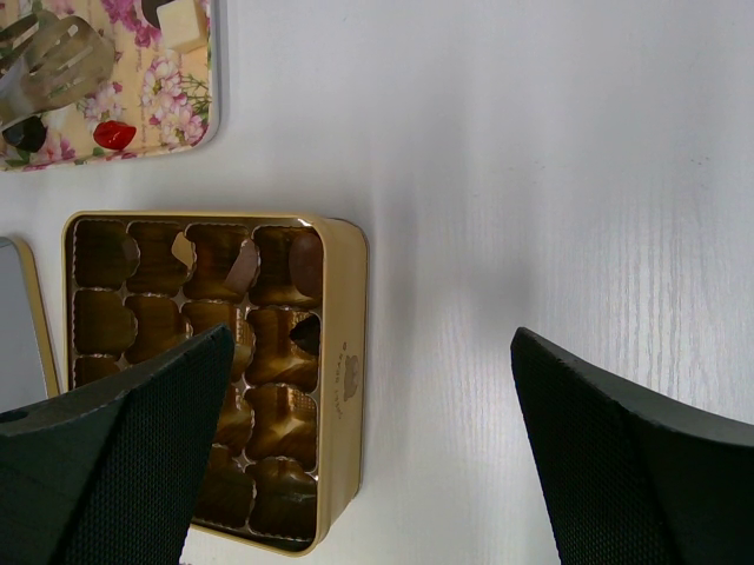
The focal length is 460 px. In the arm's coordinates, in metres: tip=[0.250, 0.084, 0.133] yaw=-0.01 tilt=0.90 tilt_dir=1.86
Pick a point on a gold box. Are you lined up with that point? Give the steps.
Gold box: pixel (147, 279)
Where the gripper would land, going straight down: (447, 308)
Gap right in the image ≈ -0.174 m
Gap up in the image ≈ 0.015 m
Image right, in the arm's axes = (cos(yaw), sin(yaw)) = (cos(-0.01), sin(-0.01)) = (1.000, -0.010)
Image up, in the arm's axes = (-sin(yaw), cos(yaw)) = (0.010, 1.000)
Move = gap right × image right + gap up × image up = -0.174 × (1.000, -0.010) + 0.015 × (0.010, 1.000) = (-0.174, 0.017) m
Goal = tip + move = (0.250, 0.084) + (-0.174, 0.017) = (0.076, 0.101) m
Distance to move = √((-0.174)² + 0.017²) = 0.175 m
Lined up (within 0.02 m)? 0.175 ≥ 0.02, so no
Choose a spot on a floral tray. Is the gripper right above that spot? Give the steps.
Floral tray: pixel (158, 91)
Where the gripper would land, going straight down: (447, 308)
Gap right in the image ≈ -0.199 m
Gap up in the image ≈ 0.143 m
Image right, in the arm's axes = (cos(yaw), sin(yaw)) = (cos(-0.01), sin(-0.01)) = (1.000, -0.010)
Image up, in the arm's axes = (-sin(yaw), cos(yaw)) = (0.010, 1.000)
Move = gap right × image right + gap up × image up = -0.199 × (1.000, -0.010) + 0.143 × (0.010, 1.000) = (-0.198, 0.145) m
Goal = tip + move = (0.250, 0.084) + (-0.198, 0.145) = (0.052, 0.229) m
Distance to move = √((-0.198)² + 0.145²) = 0.245 m
Lined up (within 0.02 m)? 0.245 ≥ 0.02, so no
